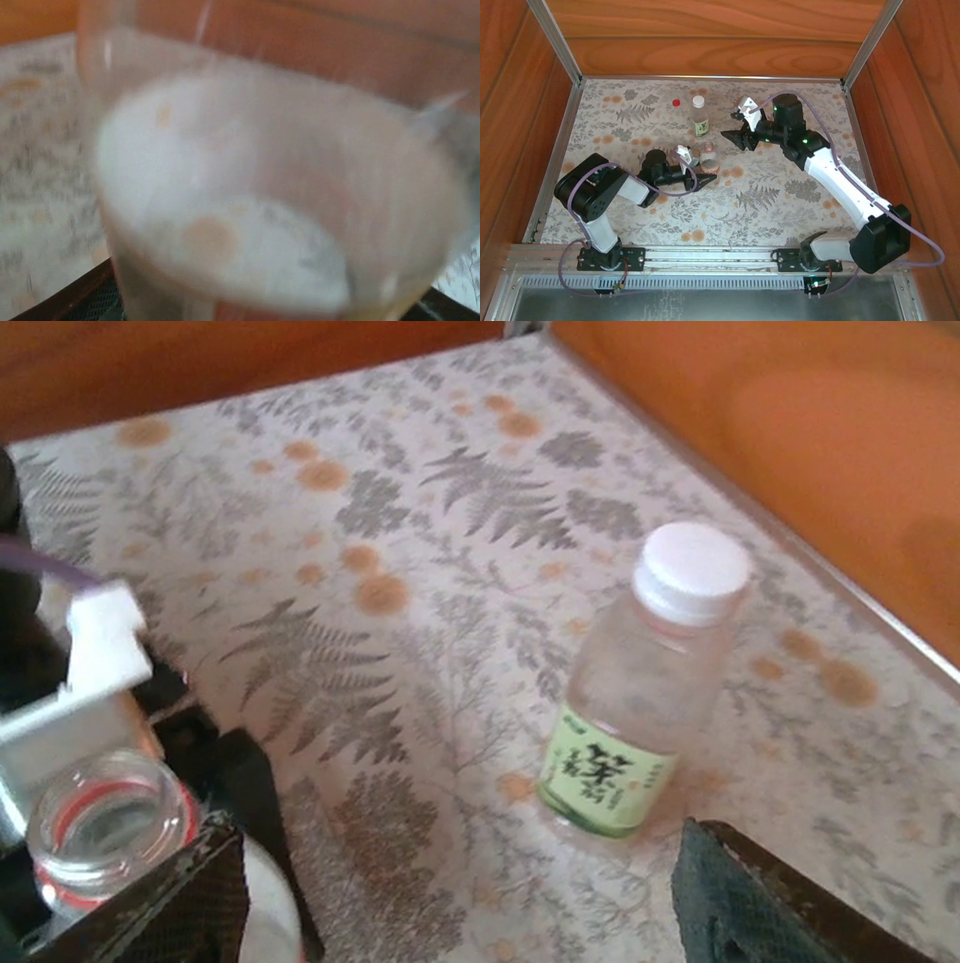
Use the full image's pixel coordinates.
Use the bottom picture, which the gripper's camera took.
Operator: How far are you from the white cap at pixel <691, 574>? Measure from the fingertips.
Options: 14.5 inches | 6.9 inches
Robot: 6.9 inches
